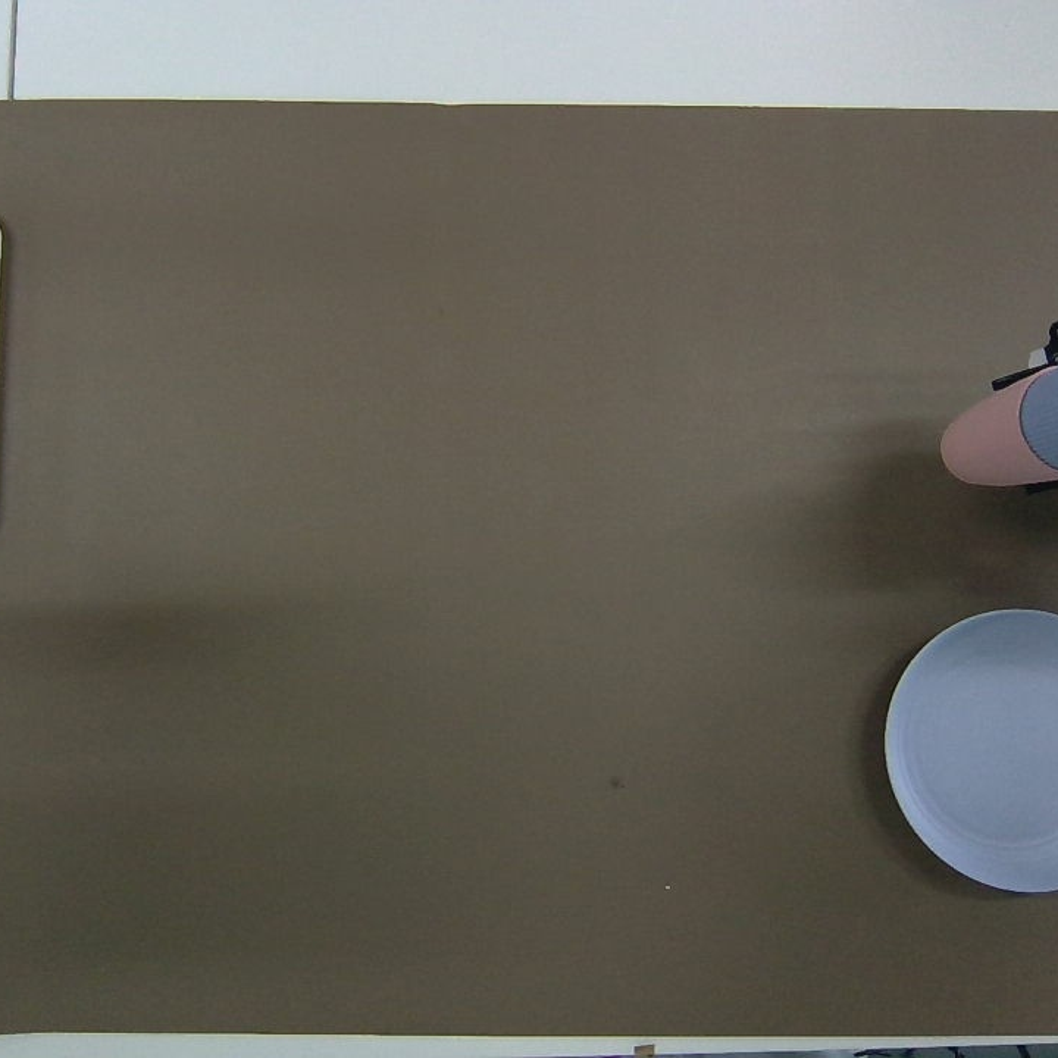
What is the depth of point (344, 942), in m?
0.819
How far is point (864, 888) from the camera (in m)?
0.819
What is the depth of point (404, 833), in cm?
83.4
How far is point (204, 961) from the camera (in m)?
0.818
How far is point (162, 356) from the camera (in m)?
0.877
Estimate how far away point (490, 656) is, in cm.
84.5
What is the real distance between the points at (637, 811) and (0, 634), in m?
0.551
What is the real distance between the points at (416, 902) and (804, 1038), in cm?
33.1
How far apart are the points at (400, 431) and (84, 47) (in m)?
0.454
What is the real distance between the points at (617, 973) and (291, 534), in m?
0.449
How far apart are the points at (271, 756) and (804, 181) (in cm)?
68.2
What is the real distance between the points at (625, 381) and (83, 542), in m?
0.486
